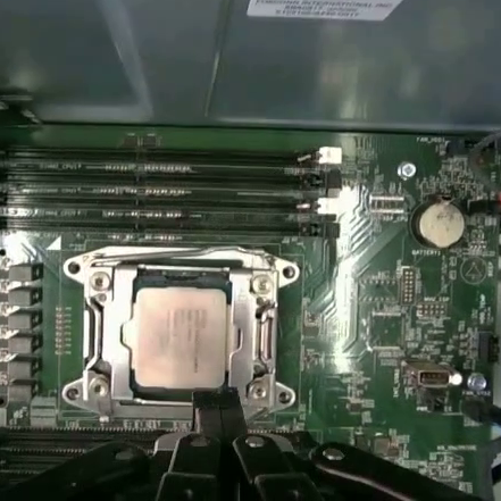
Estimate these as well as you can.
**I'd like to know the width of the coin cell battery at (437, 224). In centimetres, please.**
Roughly 2.3 centimetres.

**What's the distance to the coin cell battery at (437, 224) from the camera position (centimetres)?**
19.5 centimetres or so.

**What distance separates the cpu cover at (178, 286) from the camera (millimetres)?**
That's 193 millimetres.

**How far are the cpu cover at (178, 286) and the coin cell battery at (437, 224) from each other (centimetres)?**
That's roughly 11.6 centimetres.

